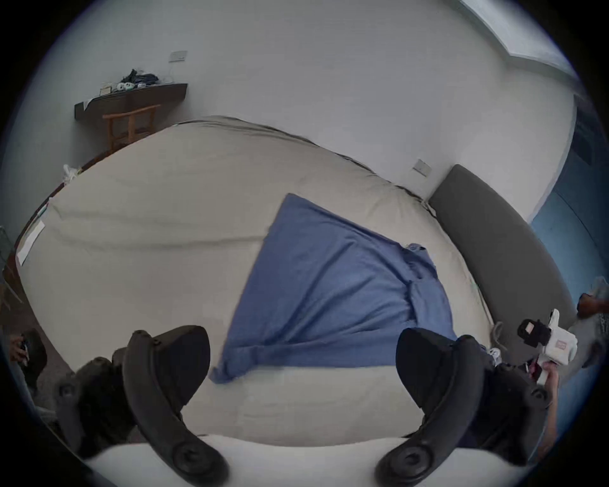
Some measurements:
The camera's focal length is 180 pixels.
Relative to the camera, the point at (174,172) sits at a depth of 43.7 centimeters.
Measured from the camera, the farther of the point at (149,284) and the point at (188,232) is the point at (188,232).
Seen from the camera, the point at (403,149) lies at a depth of 113.1 centimeters.
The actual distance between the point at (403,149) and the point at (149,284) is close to 157.9 centimeters.
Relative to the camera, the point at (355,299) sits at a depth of 37.0 centimeters.
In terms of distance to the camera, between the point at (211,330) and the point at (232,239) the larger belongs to the point at (232,239).
